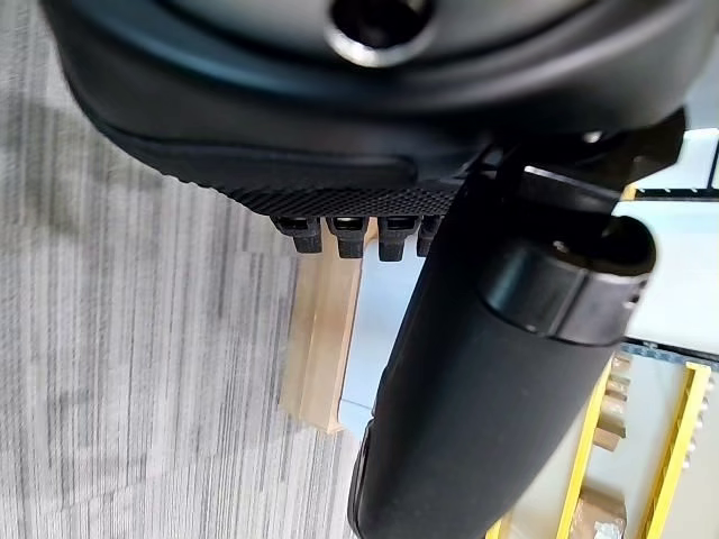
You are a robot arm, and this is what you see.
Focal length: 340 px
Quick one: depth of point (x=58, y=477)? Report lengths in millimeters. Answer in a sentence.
I'd say 521 millimeters.

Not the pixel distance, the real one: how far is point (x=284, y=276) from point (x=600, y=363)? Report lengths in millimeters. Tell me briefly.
Close to 765 millimeters.

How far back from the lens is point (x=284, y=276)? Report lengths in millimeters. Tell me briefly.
Looks like 783 millimeters.

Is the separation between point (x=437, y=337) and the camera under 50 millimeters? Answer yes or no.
no

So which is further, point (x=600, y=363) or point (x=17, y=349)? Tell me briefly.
Point (x=17, y=349), I'd say.

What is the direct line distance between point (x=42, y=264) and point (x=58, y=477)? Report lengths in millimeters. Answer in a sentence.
My estimate is 334 millimeters.

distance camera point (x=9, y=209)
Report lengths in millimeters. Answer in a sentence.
The camera is 429 millimeters from point (x=9, y=209).

